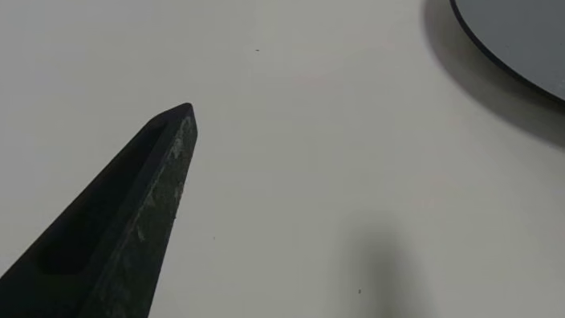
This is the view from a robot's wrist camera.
What's the length of the vector from the spot at [544, 258] to the spot at [136, 61]? Report lengths in cm. Leave out the unit.
22.9

What's the length of the vector from the spot at [313, 63] to the spot at [430, 124]? Report lengths in cm. Leave out the unit.
7.5

What's the length of the vector from the spot at [146, 101] to the spot at [63, 152]? Report lengths in cm. Leave out the unit.
4.6

Given the spot at [544, 258] and the spot at [146, 101], return the one farther from the camera.
spot at [146, 101]

I need the depth offset of the spot at [313, 63] relative to the spot at [488, 222], please. Report lengths in cm. Leave out the unit.
7.4

